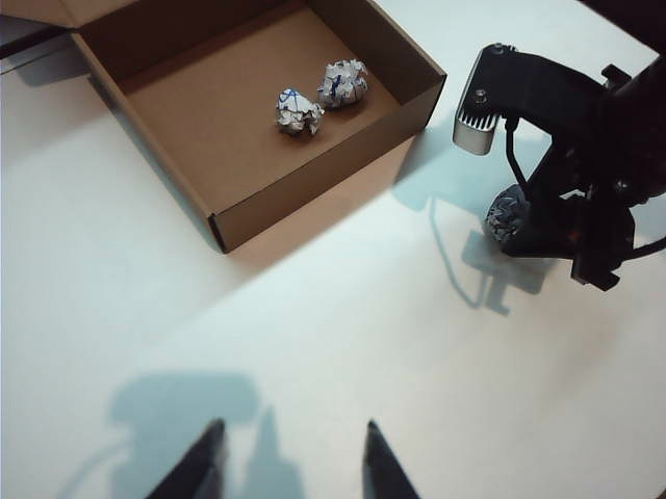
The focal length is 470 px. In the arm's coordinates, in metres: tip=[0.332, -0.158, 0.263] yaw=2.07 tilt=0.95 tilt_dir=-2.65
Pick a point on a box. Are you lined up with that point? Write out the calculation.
Box: pixel (198, 70)
Going straight down, the gripper lands at: (318, 465)
Offset right in the image ≈ -0.118 m
Offset up in the image ≈ 0.308 m
Image right, in the arm's axes = (cos(yaw), sin(yaw)) = (cos(2.07), sin(2.07)) = (-0.479, 0.878)
Image up, in the arm's axes = (-sin(yaw), cos(yaw)) = (-0.878, -0.479)
Move = offset right × image right + offset up × image up = -0.118 × (-0.479, 0.878) + 0.308 × (-0.878, -0.479) = (-0.214, -0.251) m
Target = tip + move = (0.332, -0.158) + (-0.214, -0.251) = (0.118, -0.409) m
Length of the move = √((-0.214)² + (-0.251)²) = 0.330 m
Lined up (within 0.02 m)? 0.330 ≥ 0.02, so no
